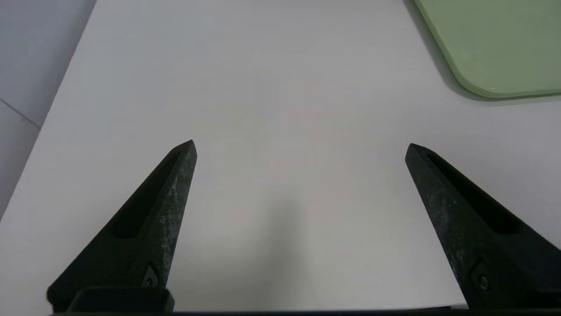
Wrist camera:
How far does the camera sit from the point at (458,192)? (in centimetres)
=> 9.0 cm.
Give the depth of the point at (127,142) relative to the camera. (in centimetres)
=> The point at (127,142) sits about 26.5 cm away.
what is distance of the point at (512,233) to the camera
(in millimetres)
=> Close to 75 mm.
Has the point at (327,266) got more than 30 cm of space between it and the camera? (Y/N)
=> N
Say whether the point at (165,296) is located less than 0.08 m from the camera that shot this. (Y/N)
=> Y
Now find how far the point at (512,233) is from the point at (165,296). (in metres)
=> Roughly 0.088 m in a straight line.
